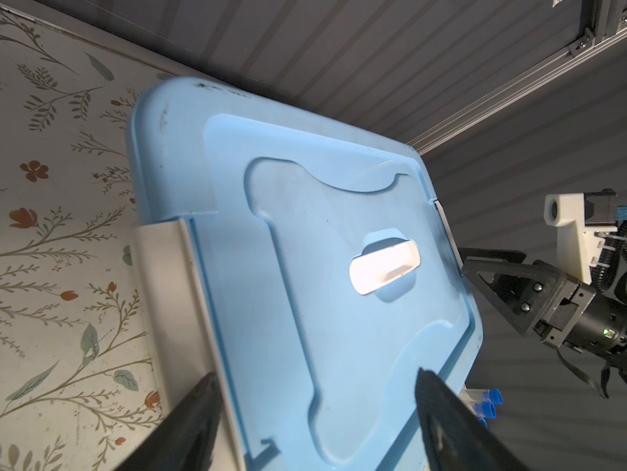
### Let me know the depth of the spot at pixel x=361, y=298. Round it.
Approx. 18cm.

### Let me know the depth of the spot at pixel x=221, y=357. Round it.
Approx. 11cm.

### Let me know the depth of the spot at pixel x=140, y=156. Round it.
Approx. 11cm.

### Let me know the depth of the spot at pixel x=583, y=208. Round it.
Approx. 25cm.

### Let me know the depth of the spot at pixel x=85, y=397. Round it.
Approx. 20cm.

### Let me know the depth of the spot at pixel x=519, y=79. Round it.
Approx. 58cm.

